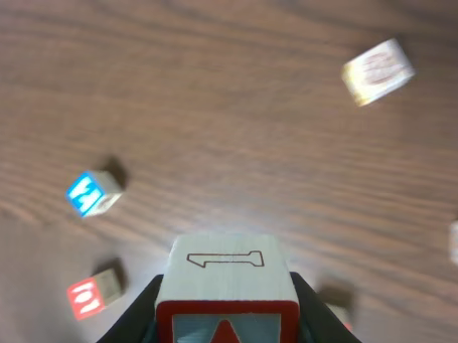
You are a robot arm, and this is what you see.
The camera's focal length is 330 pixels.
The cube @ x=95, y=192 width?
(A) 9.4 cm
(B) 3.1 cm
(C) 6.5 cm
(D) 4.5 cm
(D) 4.5 cm
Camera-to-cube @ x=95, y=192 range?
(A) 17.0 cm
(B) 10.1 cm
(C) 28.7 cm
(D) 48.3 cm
(C) 28.7 cm
